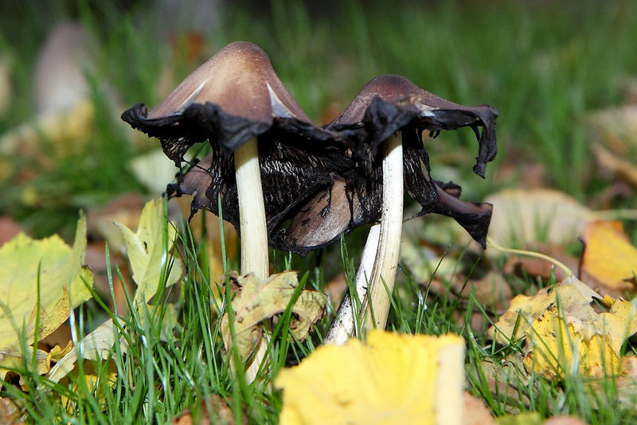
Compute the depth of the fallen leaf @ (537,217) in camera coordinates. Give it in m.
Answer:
~0.485 m.
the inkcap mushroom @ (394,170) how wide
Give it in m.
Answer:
~0.062 m.
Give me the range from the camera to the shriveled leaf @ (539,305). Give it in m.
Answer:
~0.363 m.
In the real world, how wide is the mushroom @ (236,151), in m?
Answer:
~0.052 m.
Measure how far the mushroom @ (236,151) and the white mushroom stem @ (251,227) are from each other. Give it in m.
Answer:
~0.026 m.
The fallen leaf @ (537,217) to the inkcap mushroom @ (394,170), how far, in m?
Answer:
~0.177 m.
